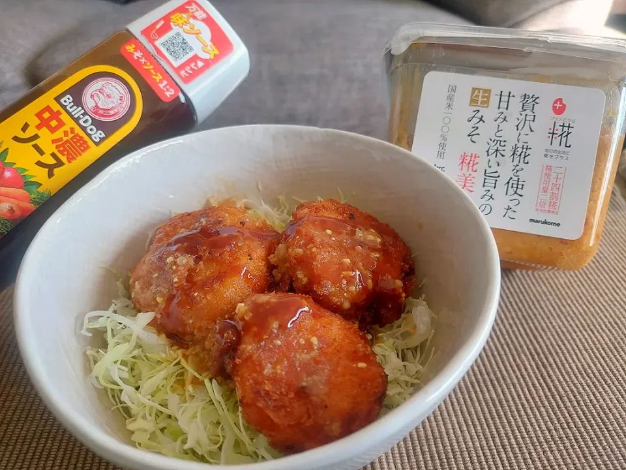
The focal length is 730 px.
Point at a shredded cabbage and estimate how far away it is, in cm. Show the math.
Pixel: (206, 401)
Edge pixels: (96, 386), (428, 349)
Apparent span = sqrt((428 - 96)**2 + (386 - 349)**2) = 334 px
Actual span ~ 12.6 cm
Depth = focal length * actual span / apparent span = 730 * 12.6 / 334 = 27.5 cm
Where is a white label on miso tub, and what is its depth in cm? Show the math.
Pixel: (514, 147)
Edge pixels: (422, 96), (590, 190)
Apparent span = sqrt((590 - 422)**2 + (190 - 96)**2) = 193 px
Actual span ~ 9.1 cm
Depth = focal length * actual span / apparent span = 730 * 9.1 / 193 = 34.4 cm
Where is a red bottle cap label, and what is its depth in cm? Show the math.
Pixel: (150, 70)
Edge pixels: (126, 43), (175, 97)
Apparent span = sqrt((175 - 126)**2 + (97 - 43)**2) = 73 px
Actual span ~ 3.5 cm
Depth = focal length * actual span / apparent span = 730 * 3.5 / 73 = 35.0 cm
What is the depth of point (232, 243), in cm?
29.0
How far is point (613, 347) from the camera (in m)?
0.327
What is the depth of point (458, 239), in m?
0.288
